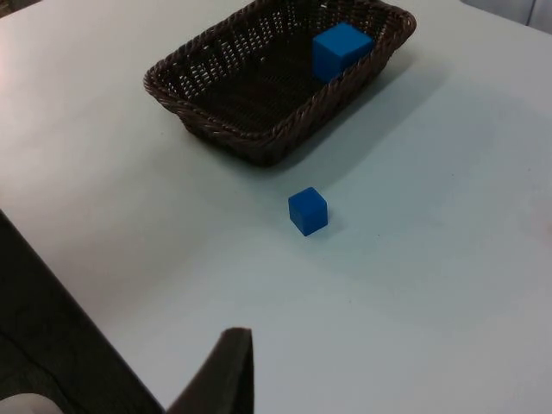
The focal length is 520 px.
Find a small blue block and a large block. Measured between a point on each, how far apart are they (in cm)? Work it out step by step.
Small blue block: pixel (308, 211), depth ~ 48.4 cm
Large block: pixel (341, 49), depth ~ 59.0 cm
Difference across the image ~ 18.8 cm
Depth difference = 59.0 - 48.4 = 10.6 cm
Total distance = sqrt(difference across the image**2 + depth difference**2) = sqrt(18.8**2 + 10.6**2) = 21.6 cm
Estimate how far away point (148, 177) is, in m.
0.571
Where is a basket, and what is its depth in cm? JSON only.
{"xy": [258, 141], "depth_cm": 50.2}
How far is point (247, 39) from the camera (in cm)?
65.8
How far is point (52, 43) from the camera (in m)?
0.769
